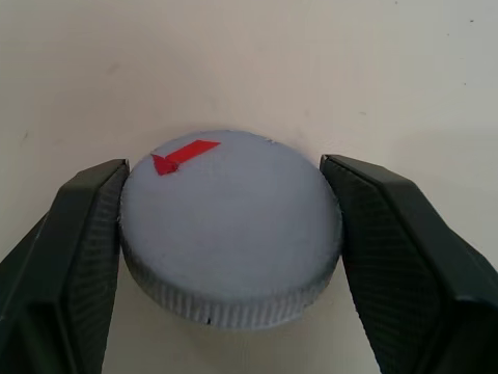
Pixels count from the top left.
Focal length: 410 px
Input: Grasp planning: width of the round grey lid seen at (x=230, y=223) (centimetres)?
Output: 4.5 cm
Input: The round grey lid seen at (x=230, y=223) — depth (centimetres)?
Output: 8.2 cm
